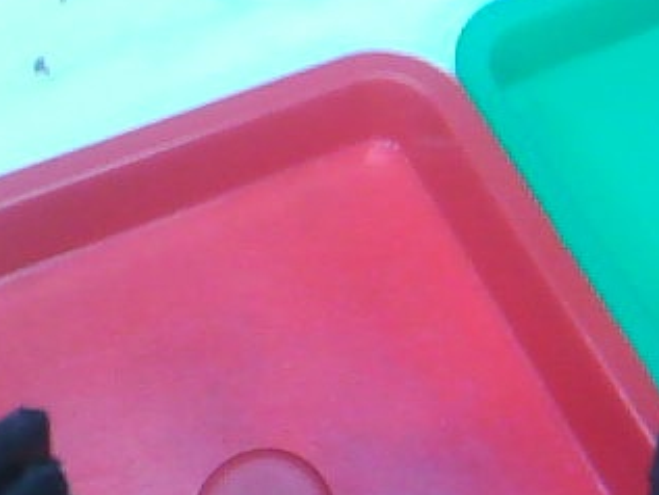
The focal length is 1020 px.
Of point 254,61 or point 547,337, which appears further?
point 254,61

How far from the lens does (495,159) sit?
382mm

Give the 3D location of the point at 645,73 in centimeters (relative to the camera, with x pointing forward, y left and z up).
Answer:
(44.3, -13.8, 7.6)

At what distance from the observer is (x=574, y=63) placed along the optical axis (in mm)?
443

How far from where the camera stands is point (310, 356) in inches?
14.59

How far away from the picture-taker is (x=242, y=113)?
15.15 inches

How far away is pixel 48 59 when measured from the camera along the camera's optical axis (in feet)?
1.404

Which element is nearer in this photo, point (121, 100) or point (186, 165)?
point (186, 165)

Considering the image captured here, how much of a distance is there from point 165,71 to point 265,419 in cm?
15.8

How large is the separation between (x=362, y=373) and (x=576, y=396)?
76 millimetres

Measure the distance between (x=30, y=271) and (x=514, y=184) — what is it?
18.2 cm

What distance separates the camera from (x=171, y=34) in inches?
17.27

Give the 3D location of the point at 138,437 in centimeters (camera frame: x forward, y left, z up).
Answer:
(35.3, 6.6, -6.5)

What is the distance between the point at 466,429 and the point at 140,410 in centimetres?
11.5

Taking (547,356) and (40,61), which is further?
(40,61)

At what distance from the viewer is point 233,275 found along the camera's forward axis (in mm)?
385

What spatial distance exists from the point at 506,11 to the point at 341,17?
0.245 feet

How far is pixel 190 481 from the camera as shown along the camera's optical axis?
1.139 feet

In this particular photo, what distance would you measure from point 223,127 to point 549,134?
0.457 ft

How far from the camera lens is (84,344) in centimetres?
36.9

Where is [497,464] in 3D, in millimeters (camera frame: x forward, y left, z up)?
(354, -59, -76)
